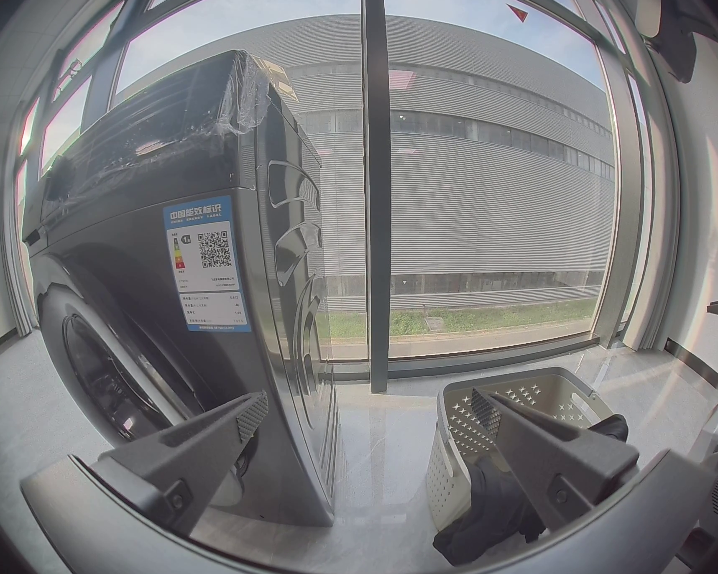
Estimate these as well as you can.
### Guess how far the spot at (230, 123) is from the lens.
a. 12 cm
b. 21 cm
a

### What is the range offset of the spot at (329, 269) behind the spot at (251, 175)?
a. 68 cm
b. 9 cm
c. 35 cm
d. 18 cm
a

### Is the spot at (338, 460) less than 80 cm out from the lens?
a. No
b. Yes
b

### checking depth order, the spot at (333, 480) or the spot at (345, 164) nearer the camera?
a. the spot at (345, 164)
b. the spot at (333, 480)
b

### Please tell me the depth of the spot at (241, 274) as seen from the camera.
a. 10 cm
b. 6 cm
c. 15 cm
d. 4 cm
c

